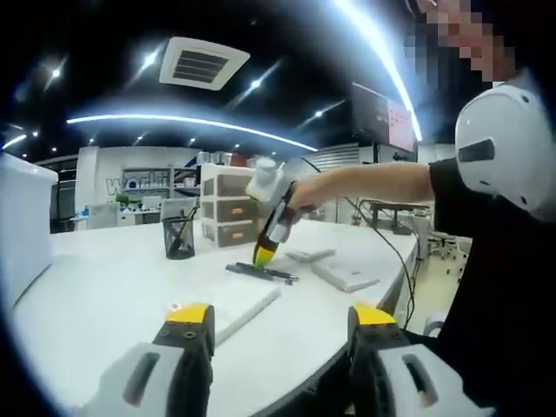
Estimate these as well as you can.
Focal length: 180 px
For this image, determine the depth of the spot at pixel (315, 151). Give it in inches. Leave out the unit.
219.1

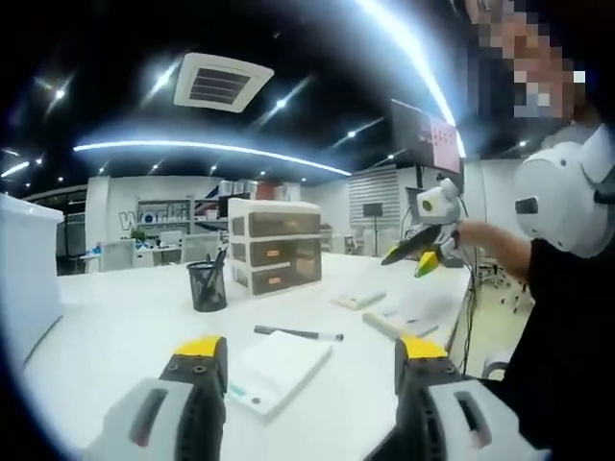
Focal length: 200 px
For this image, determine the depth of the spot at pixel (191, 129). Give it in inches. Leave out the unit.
103.3

